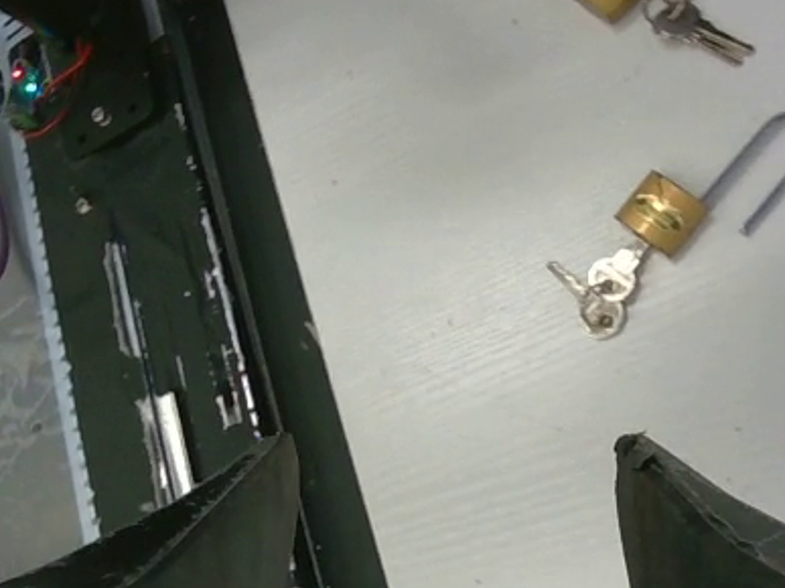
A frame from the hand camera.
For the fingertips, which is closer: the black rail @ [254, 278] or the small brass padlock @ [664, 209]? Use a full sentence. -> From the fingertips, the nearer of the black rail @ [254, 278] and the small brass padlock @ [664, 209] is the small brass padlock.
